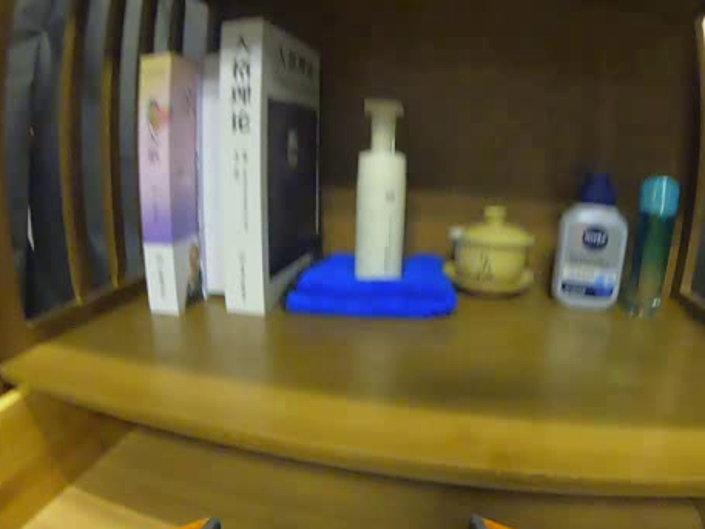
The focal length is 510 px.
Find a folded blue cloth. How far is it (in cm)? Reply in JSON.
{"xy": [371, 289], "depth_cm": 40.6}
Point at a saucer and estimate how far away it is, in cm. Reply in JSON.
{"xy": [478, 290], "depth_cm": 45.7}
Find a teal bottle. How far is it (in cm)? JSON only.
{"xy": [653, 239], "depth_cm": 39.8}
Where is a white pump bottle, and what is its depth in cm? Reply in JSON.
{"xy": [380, 193], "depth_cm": 42.9}
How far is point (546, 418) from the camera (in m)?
0.255
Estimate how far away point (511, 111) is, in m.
0.462
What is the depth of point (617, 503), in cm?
32.2
